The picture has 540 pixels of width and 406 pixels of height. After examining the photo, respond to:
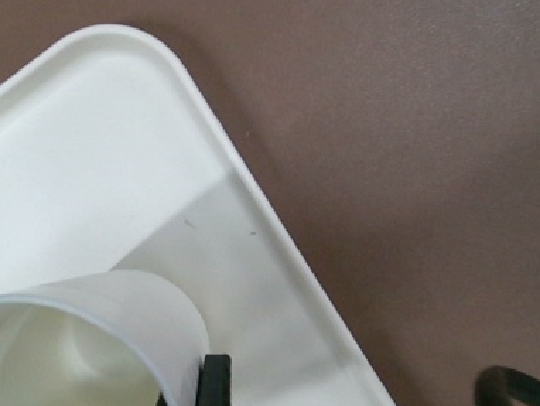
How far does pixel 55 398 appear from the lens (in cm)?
18.7

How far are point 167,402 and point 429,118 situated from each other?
125 mm

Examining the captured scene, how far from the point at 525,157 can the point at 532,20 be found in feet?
0.147

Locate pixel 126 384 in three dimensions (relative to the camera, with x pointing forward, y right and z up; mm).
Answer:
(200, -53, -66)

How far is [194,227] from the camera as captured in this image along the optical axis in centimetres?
19.9

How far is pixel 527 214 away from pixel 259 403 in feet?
0.375

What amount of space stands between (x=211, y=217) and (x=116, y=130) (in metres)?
0.048

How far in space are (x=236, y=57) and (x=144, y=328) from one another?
0.104m

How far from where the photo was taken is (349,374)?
19.5cm

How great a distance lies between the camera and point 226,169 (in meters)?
0.195

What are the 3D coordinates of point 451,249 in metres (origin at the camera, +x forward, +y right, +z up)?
(0.191, 0.062, -0.016)

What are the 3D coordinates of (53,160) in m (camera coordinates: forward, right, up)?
(0.202, -0.083, 0.016)

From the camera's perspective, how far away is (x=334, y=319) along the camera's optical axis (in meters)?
0.190

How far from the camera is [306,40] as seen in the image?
7.50 inches

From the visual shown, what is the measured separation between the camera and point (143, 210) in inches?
7.88

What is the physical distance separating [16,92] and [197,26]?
71 mm

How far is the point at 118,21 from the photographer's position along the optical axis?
7.77 inches

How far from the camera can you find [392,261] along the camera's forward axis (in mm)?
194
